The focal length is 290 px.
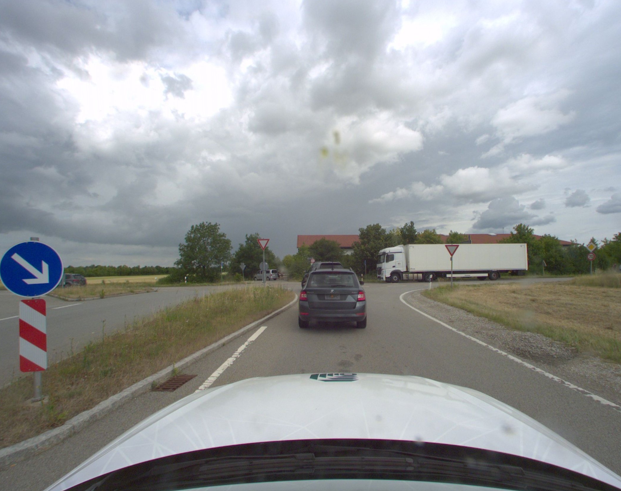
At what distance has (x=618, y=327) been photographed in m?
6.57

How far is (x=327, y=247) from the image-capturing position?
48.7 metres

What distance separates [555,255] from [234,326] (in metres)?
52.8

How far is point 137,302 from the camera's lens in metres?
13.7

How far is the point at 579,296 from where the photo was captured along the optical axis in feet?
40.8

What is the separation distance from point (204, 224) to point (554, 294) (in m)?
38.5

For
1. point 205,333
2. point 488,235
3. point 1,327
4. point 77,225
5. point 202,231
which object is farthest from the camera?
point 488,235

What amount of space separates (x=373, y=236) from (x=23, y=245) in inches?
1643

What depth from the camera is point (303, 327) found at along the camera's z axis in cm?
620

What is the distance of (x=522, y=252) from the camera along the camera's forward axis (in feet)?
98.3

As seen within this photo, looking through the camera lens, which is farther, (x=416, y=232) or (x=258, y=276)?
(x=258, y=276)

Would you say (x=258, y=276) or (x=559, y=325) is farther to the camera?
(x=258, y=276)

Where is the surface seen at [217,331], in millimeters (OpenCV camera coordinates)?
(-1954, 1799, 6097)

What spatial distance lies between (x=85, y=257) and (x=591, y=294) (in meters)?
18.6

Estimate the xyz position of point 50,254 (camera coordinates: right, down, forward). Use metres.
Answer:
(-2.80, 0.11, 3.31)

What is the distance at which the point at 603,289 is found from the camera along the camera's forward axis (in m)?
14.5

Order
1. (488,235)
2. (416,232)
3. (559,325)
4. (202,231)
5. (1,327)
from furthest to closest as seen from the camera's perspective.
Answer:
1. (488,235)
2. (416,232)
3. (202,231)
4. (1,327)
5. (559,325)

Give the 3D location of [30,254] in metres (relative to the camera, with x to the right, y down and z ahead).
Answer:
(-3.01, 0.11, 3.30)

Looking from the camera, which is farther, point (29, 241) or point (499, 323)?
point (499, 323)

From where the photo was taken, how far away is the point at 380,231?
42184 millimetres

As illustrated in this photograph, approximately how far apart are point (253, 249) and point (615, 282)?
162ft

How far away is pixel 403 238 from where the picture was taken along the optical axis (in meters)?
48.7

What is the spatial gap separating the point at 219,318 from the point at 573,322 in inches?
378
